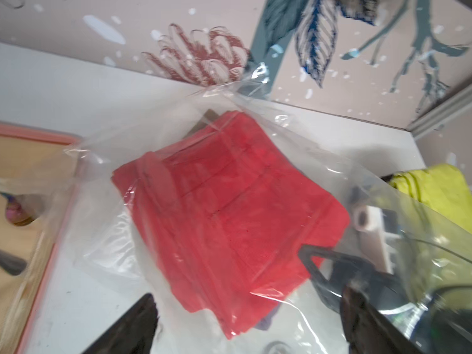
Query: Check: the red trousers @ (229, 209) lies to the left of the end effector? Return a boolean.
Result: true
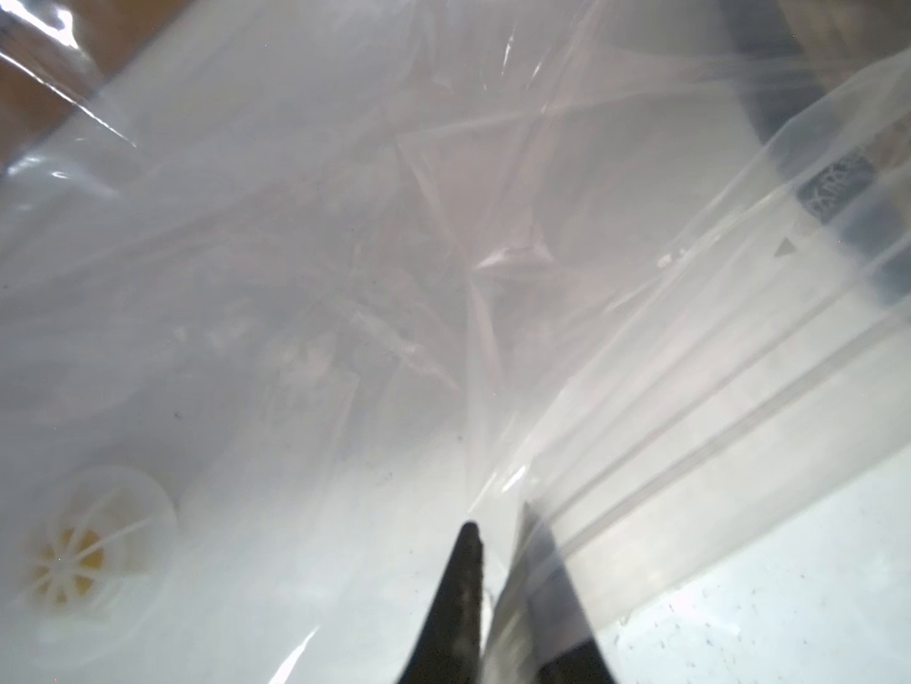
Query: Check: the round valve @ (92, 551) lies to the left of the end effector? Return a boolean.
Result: true
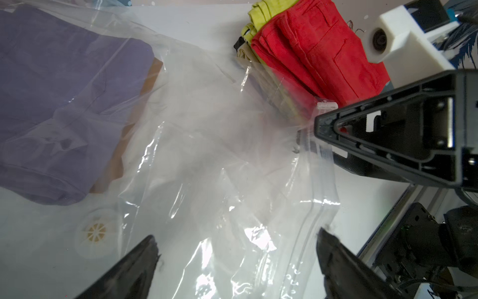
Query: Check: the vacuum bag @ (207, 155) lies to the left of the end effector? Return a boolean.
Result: true
